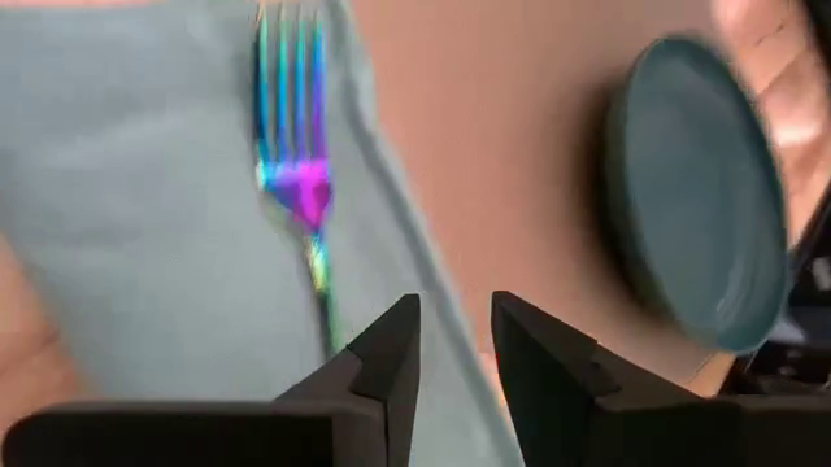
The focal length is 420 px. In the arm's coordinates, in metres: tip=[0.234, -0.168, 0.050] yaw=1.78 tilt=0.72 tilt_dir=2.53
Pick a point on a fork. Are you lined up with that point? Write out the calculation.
Fork: pixel (292, 161)
Where the gripper would land if it went straight down: (360, 303)
Offset right in the image: about -0.028 m
Offset up in the image: about 0.052 m
Image right, in the arm's axes = (cos(yaw), sin(yaw)) = (cos(1.78), sin(1.78)) = (-0.208, 0.978)
Image up, in the arm's axes = (-sin(yaw), cos(yaw)) = (-0.978, -0.208)
Move = offset right * image right + offset up * image up = -0.028 * (-0.208, 0.978) + 0.052 * (-0.978, -0.208) = (-0.045, -0.038) m
Goal = tip + move = (0.234, -0.168) + (-0.045, -0.038) = (0.189, -0.206) m
Length of the move = sqrt((-0.045)^2 + (-0.038)^2) = 0.059 m
Lined up (within 0.02 m)? 0.059 >= 0.02, so no
